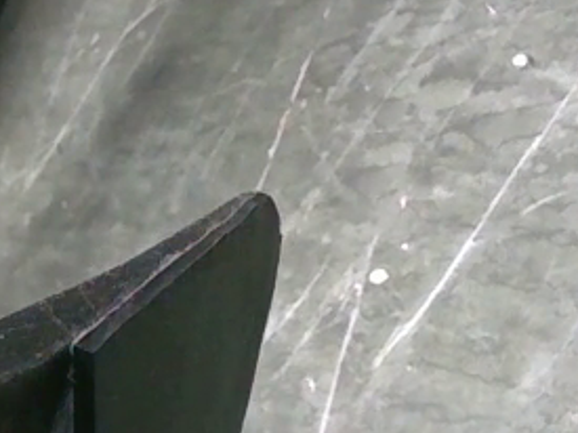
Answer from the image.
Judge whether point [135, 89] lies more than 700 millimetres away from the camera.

no

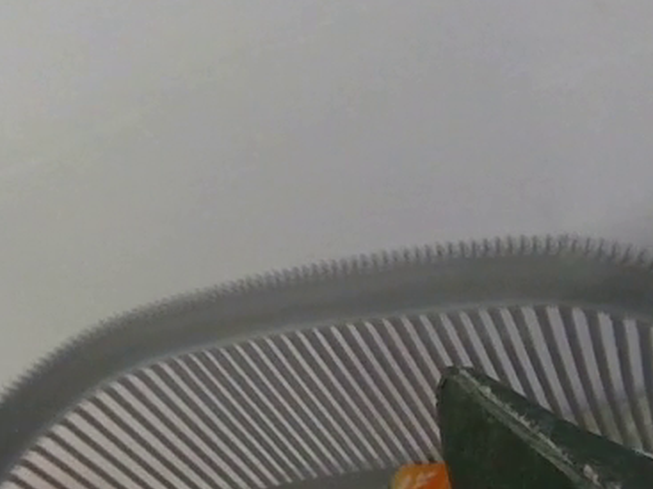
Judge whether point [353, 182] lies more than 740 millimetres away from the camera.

no

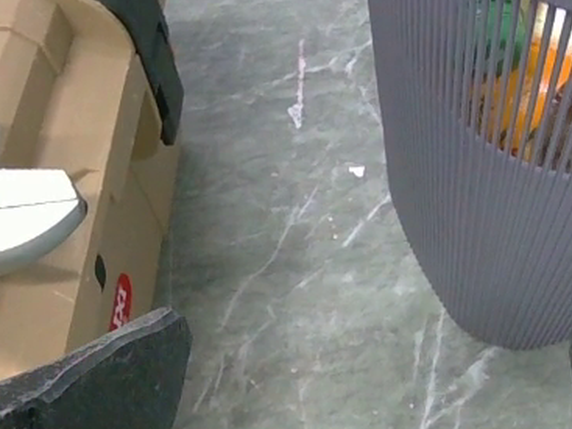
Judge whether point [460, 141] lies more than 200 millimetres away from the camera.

yes

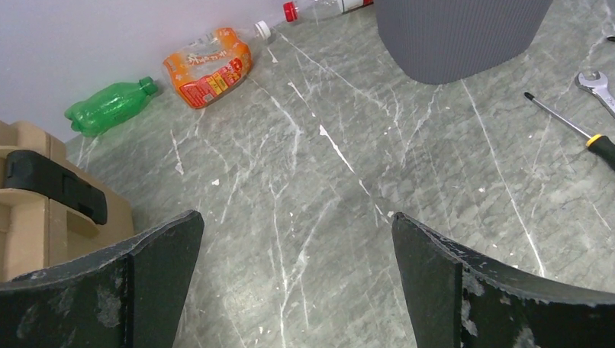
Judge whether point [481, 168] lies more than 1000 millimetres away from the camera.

no

